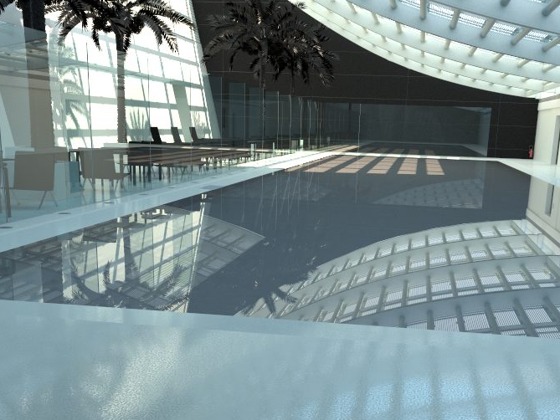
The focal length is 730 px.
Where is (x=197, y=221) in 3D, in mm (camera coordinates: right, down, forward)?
(-1274, 188, 11562)

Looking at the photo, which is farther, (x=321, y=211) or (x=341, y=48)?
(x=341, y=48)

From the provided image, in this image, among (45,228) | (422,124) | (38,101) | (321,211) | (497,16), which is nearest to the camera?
(45,228)

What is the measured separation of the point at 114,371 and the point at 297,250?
16.2 feet

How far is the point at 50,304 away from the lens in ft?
19.9

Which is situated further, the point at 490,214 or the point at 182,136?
the point at 182,136

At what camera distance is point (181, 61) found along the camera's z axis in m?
39.7

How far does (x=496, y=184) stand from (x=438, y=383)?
718 inches

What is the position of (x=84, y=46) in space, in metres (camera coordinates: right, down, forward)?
(-3.22, -2.64, 12.82)

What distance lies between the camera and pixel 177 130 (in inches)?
692

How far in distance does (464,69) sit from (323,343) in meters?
32.1

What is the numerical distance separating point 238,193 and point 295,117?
58.9 ft

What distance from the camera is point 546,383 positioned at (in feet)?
13.9

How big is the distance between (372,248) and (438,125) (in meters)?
32.6

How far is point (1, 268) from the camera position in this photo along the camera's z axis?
751 cm

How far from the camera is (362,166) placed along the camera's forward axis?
94.1 ft

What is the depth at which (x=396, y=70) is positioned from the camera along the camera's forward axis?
138 feet

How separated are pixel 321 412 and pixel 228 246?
18.5ft

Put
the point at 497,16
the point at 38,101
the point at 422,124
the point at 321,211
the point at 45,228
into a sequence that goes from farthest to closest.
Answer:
the point at 422,124 > the point at 497,16 > the point at 321,211 > the point at 38,101 > the point at 45,228

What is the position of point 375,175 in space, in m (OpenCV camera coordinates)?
(3.09, -1.10, 23.96)

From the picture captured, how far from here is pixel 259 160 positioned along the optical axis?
2662cm

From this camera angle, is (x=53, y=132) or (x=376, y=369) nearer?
(x=376, y=369)

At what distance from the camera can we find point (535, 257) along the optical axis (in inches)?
357
